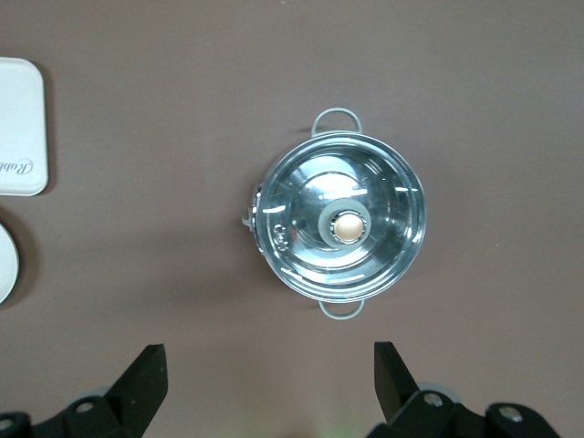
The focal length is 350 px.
Operator: Estimate the camera's range to the point at (460, 148). Tell me briefly.
Robot: Roughly 0.620 meters.
Operator: What's the distance from my viewpoint to the point at (240, 274)? Tell me briefly.
Robot: Roughly 0.638 meters.
Operator: At what distance from the camera does the point at (515, 19) appear? Tell me briefly.
Robot: Approximately 0.592 meters.
Operator: For the log: distance between the point at (240, 274) and the point at (156, 423)? Tell me briefly.
Robot: 0.341 meters
Operator: What's the depth to the point at (156, 423)? Answer in a sentence.
Robot: The point at (156, 423) sits about 0.673 meters away.
Operator: Depth of the point at (371, 94) from the viewer? Answer in a sentence.
Robot: It's 0.601 meters away.
